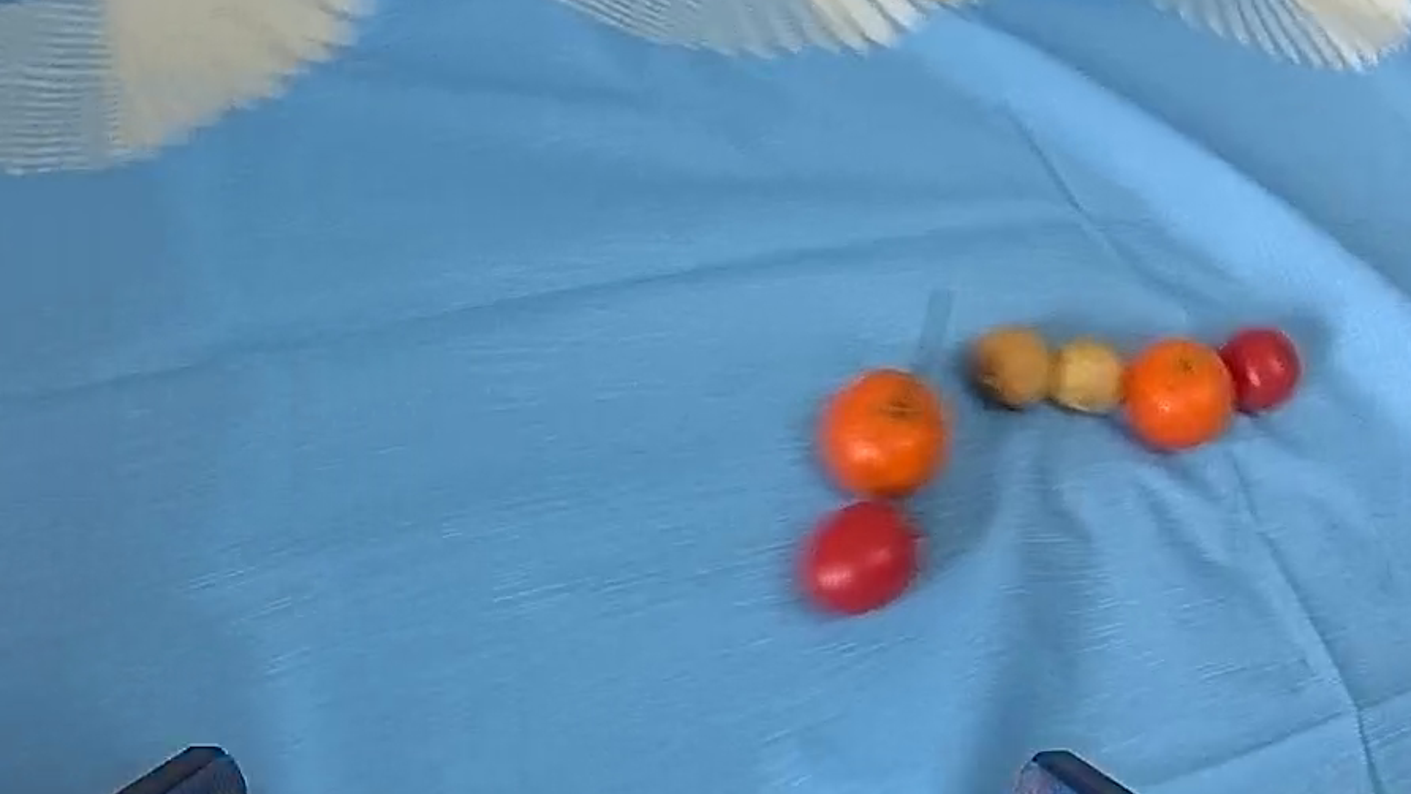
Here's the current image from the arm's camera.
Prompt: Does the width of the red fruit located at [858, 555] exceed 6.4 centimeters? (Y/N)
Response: N

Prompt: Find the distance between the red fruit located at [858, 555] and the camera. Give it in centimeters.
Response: The camera is 30.3 centimeters from the red fruit located at [858, 555].

